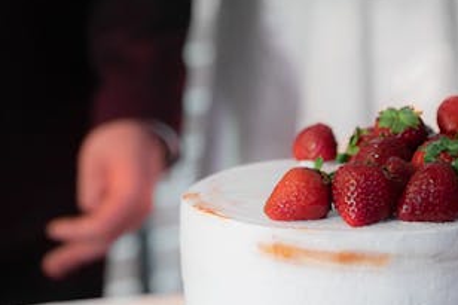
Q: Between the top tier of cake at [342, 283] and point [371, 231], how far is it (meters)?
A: About 0.034 meters, straight-line.
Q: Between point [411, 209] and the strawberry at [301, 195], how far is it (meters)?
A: About 0.066 meters, straight-line.
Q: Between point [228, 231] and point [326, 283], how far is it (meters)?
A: About 0.068 meters, straight-line.
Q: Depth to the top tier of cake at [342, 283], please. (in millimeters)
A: 1185 millimeters from the camera.
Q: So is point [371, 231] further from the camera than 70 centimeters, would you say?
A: yes
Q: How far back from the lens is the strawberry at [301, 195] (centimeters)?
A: Close to 120.5 centimeters.
